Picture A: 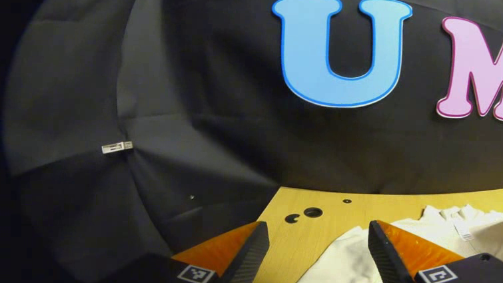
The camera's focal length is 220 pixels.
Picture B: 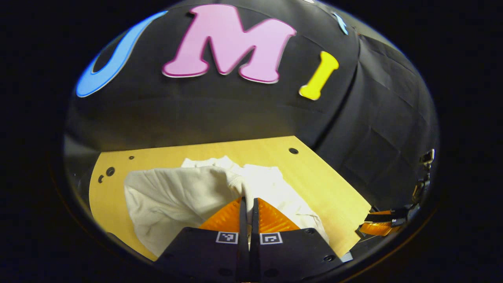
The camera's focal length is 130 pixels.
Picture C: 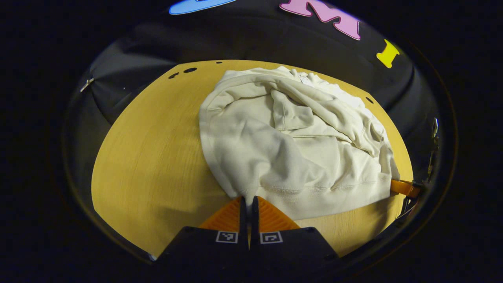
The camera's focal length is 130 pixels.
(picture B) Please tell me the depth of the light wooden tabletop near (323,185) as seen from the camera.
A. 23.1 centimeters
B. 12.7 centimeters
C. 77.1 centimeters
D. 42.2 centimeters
D
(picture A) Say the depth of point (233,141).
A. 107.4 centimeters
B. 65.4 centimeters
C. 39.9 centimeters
B
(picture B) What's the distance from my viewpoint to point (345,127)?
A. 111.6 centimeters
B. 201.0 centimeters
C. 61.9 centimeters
C
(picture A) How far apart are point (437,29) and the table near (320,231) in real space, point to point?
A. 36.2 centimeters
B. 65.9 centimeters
B
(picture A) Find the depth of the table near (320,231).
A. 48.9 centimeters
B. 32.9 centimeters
A
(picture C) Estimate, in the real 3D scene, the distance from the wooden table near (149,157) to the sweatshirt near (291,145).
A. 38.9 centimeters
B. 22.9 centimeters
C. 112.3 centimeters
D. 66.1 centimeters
B
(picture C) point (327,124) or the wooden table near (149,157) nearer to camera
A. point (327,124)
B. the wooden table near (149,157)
B
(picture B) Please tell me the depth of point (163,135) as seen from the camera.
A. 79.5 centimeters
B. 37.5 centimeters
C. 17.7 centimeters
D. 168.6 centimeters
B
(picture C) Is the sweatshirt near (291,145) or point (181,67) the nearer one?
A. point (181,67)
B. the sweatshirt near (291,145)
B
